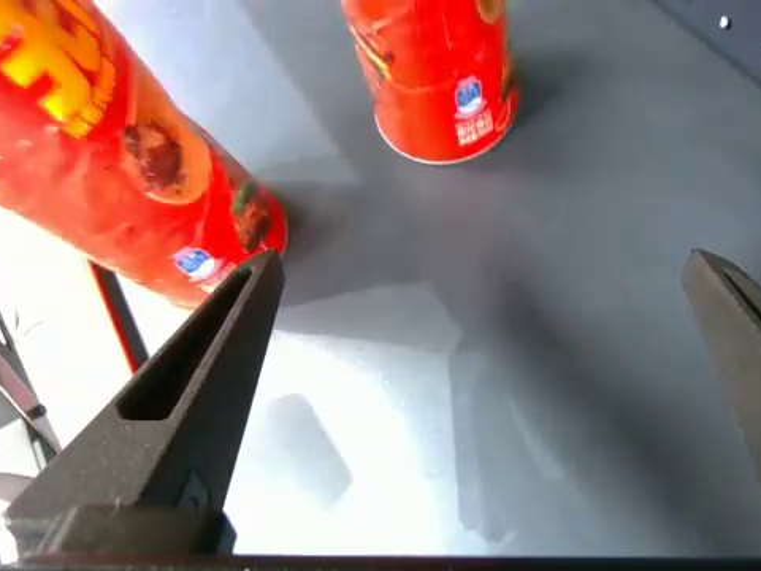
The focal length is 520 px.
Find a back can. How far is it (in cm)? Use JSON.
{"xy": [435, 80], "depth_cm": 19.2}
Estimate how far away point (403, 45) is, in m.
0.176
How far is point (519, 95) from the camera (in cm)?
25.1
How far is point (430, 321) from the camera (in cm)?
21.6
